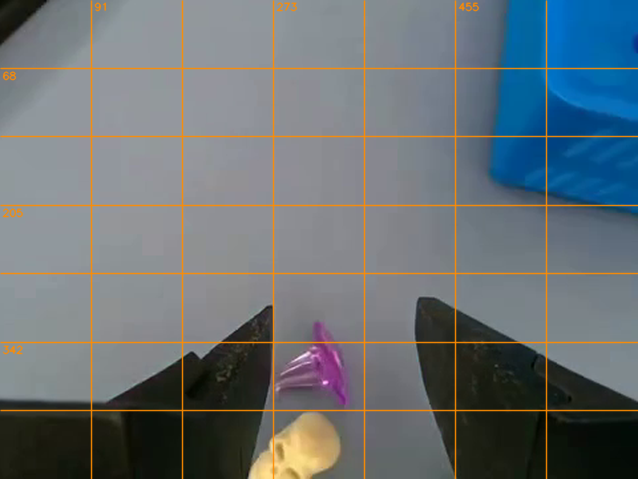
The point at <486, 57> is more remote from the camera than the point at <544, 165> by 4.2 cm.
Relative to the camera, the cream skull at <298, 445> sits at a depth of 10.7 cm.
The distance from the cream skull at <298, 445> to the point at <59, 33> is 17.2 cm.
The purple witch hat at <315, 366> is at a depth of 12.2 cm.
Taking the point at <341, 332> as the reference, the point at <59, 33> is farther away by 3.2 cm.
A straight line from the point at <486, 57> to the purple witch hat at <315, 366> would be 13.1 cm long.
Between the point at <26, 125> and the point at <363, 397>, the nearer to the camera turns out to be the point at <363, 397>.
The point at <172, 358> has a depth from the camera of 12.3 cm.
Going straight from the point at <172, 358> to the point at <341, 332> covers 5.0 cm.
